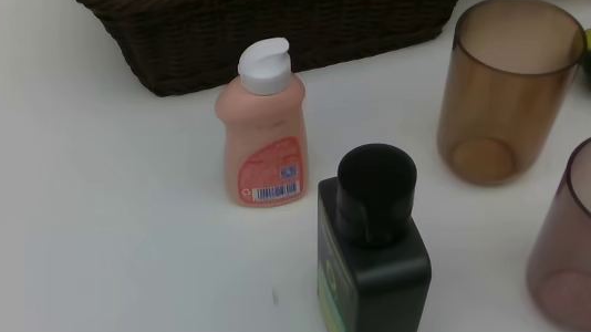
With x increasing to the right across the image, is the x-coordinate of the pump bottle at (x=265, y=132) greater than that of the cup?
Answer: no
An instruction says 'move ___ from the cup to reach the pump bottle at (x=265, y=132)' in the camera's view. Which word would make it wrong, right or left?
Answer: right
